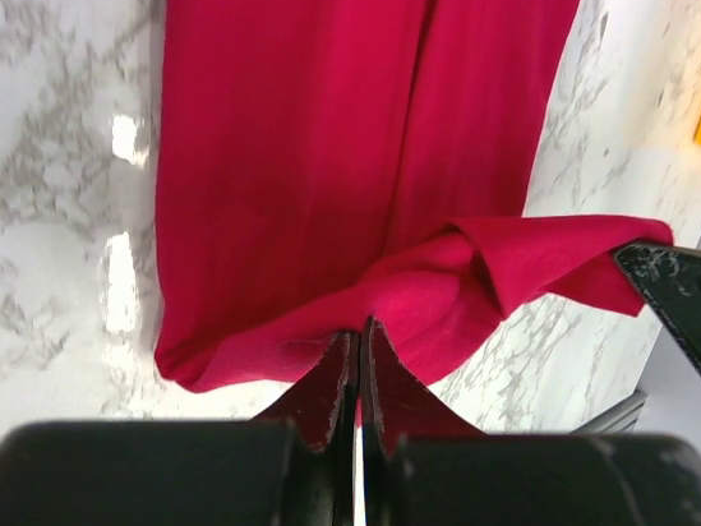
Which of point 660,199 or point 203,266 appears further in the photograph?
point 660,199

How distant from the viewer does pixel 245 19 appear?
162 mm

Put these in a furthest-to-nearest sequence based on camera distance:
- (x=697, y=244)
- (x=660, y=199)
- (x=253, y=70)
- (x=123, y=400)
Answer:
1. (x=697, y=244)
2. (x=660, y=199)
3. (x=123, y=400)
4. (x=253, y=70)

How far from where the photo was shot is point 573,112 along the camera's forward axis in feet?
1.036

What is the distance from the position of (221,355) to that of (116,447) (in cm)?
15.2

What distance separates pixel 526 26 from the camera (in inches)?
9.55

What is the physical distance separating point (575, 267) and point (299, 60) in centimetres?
14.7

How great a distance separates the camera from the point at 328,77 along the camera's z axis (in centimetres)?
18.5

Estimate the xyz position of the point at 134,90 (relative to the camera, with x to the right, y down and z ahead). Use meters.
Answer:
(-0.066, -0.053, 0.154)

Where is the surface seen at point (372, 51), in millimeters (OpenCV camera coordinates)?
(9, -83, 198)

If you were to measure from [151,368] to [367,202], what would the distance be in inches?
4.39

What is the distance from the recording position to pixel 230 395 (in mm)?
223

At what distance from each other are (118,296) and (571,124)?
0.933 ft

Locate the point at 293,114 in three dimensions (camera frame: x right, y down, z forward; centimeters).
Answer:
(-2.1, -5.4, 18.4)

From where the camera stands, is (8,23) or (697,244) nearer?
(8,23)

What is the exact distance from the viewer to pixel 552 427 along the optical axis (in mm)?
516

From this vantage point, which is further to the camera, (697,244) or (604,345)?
(697,244)

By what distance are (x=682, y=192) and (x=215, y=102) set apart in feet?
1.691

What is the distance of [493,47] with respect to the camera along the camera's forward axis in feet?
0.776

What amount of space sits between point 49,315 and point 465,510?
0.554ft

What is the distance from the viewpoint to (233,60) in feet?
0.540

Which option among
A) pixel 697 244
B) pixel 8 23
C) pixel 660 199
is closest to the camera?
pixel 8 23

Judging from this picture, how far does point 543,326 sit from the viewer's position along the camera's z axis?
40.7 centimetres
